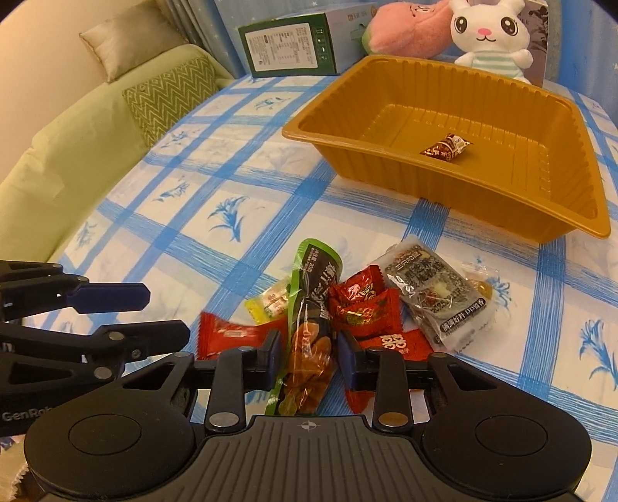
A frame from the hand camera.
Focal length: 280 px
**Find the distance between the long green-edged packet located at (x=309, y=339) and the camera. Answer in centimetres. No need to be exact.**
13 cm

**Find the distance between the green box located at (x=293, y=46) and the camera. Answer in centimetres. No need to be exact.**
42 cm

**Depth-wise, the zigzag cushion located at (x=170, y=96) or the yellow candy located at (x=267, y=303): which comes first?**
The yellow candy

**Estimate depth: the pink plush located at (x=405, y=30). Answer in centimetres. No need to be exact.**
34 cm

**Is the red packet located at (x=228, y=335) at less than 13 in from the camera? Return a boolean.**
True

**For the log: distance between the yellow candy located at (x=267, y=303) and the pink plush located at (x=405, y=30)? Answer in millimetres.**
483 mm

